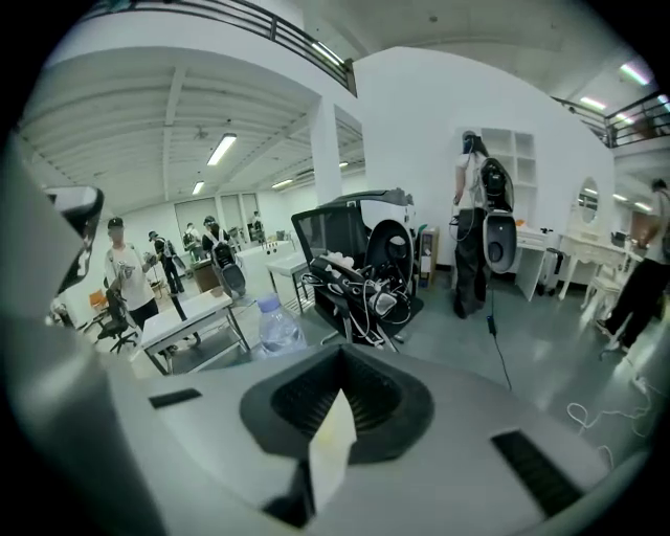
Which of the surface at (460, 311) and the surface at (439, 290) is at the greater distance from the camera?
=> That would be the surface at (439, 290).
Which object has the greater depth, the surface at (236, 160) or the surface at (261, 336)?
=> The surface at (236, 160) is farther.
Which one is more in the foreground, the surface at (371, 225) or the surface at (203, 183)?
=> The surface at (371, 225).
Estimate the camera's range to the surface at (282, 193).
=> About 5.09 m from the camera.
